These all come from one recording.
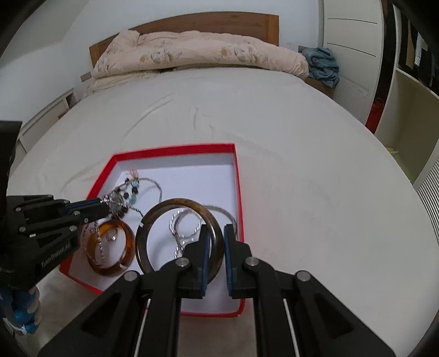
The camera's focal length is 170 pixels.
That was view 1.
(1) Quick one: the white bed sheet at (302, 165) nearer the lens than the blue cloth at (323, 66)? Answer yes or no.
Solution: Yes.
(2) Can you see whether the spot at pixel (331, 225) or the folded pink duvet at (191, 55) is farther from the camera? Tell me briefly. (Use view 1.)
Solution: I think the folded pink duvet at (191, 55).
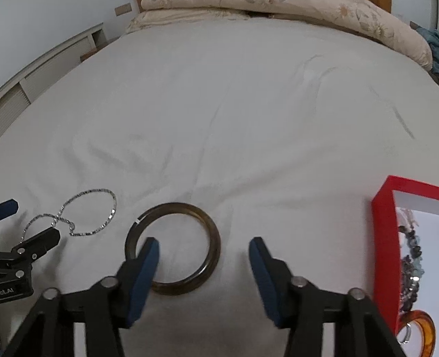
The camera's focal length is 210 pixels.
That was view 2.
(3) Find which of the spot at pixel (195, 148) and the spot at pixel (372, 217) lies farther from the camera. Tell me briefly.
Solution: That's the spot at pixel (195, 148).
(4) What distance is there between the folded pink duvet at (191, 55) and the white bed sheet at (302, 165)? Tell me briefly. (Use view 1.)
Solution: Close to 101.3 centimetres.
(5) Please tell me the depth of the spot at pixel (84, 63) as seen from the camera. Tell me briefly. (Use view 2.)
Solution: Somewhere near 66.6 centimetres.
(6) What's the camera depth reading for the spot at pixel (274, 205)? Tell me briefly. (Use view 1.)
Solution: I'd estimate 20.8 centimetres.
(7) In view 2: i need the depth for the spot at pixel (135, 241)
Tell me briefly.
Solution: Depth: 15.5 centimetres.
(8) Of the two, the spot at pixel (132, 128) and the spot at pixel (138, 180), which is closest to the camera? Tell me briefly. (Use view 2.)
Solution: The spot at pixel (138, 180) is closest.
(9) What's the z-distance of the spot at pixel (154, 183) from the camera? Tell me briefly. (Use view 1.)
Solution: Estimated at 24.0 centimetres.
